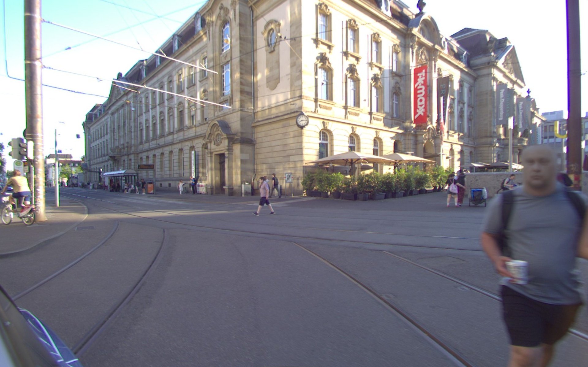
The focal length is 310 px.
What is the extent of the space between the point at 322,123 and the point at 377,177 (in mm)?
7449

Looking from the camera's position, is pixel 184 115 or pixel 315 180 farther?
pixel 184 115

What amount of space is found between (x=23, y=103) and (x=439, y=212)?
16210 mm

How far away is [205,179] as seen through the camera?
32.7 metres

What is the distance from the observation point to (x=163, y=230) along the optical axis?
31.2ft

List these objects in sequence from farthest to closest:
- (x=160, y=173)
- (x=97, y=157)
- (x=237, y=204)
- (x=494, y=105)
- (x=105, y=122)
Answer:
(x=97, y=157)
(x=105, y=122)
(x=494, y=105)
(x=160, y=173)
(x=237, y=204)

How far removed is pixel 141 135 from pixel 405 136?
4052 cm

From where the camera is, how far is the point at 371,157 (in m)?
23.8

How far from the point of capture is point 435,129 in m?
35.7

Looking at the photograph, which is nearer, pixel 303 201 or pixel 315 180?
pixel 303 201

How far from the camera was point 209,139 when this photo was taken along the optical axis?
29649mm

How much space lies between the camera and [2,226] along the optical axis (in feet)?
34.4

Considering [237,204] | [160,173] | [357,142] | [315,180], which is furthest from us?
[160,173]

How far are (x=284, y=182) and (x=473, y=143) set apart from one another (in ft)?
122

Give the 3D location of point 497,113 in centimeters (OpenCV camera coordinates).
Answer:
(3202, -1040, 4711)

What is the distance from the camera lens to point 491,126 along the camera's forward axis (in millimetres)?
46564

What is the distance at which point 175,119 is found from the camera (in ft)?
130

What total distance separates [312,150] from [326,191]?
450cm

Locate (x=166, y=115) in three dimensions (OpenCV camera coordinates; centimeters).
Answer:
(-1658, -885, 4135)

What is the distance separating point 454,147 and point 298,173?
97.5 ft

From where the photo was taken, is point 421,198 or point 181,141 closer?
point 421,198

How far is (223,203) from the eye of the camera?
19.1m

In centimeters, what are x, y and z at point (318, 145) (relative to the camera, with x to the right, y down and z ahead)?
(231, -283, 2425)
